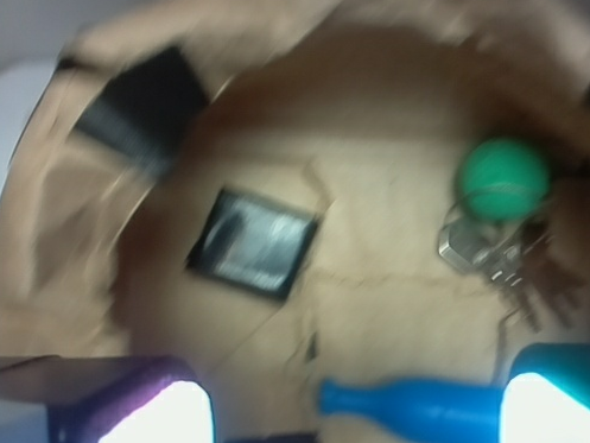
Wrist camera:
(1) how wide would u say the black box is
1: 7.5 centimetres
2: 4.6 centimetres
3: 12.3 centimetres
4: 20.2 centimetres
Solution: 2
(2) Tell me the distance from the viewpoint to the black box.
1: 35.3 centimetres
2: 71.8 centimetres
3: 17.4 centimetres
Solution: 3
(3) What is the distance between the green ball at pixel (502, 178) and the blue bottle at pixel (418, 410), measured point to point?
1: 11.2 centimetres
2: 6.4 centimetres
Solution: 1
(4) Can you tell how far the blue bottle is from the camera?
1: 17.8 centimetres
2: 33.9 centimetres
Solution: 1
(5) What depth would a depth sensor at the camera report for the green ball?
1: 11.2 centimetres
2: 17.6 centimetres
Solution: 2
